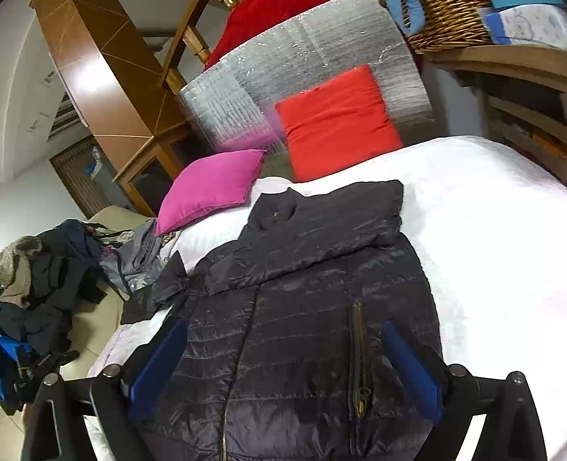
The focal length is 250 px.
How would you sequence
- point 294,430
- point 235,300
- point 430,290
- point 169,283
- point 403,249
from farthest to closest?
point 169,283 → point 235,300 → point 403,249 → point 430,290 → point 294,430

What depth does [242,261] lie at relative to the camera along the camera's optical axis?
0.480m

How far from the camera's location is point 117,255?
0.794 metres

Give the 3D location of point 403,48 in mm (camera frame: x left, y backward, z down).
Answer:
(-428, -635, -664)

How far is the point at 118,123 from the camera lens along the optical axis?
0.900m

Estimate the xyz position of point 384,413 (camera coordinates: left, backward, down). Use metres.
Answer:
(-0.090, -0.162, 0.160)

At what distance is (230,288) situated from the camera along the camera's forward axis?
18.55 inches

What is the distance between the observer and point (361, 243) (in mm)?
356

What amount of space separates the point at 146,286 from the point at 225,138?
0.728 meters

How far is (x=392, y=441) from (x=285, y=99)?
105.0cm

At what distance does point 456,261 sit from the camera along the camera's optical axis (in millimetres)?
275

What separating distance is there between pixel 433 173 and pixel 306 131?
1.658 ft

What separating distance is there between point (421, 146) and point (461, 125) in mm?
426

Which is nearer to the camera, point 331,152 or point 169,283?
point 169,283

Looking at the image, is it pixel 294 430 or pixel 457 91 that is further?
pixel 457 91

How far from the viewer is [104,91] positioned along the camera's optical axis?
800mm

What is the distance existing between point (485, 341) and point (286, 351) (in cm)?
23.5

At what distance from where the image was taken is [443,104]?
74.9 cm

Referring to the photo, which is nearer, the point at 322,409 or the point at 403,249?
the point at 322,409

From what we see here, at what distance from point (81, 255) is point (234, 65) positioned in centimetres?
95.9

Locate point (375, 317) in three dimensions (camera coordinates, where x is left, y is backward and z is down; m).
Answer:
(-0.105, -0.256, 0.098)

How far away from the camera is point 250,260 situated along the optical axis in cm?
47.3

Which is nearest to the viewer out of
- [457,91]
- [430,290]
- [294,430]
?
[294,430]
